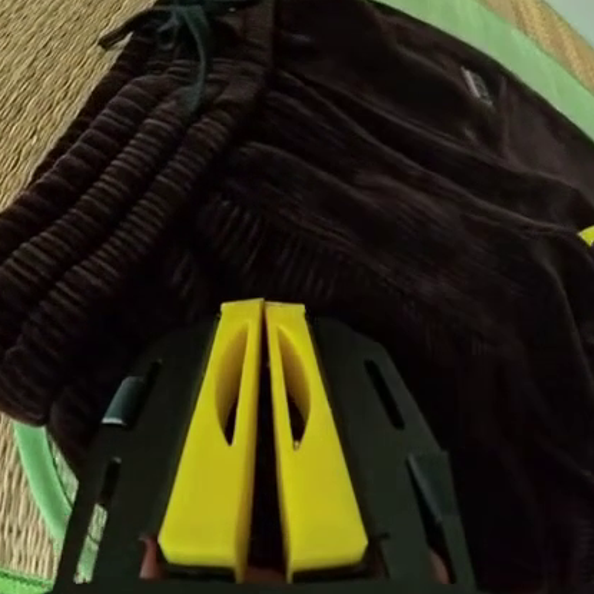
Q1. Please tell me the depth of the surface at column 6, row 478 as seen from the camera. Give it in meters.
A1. The depth is 0.182 m.

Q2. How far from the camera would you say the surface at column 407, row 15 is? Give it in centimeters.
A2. Estimated at 45.0 cm.

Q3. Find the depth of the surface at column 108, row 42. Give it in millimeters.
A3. Close to 292 mm.

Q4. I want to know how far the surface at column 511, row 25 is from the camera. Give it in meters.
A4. Depth: 0.651 m.

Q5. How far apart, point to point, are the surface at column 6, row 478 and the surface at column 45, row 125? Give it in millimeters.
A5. Around 251 mm, point to point.

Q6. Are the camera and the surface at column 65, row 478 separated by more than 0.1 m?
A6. Yes.

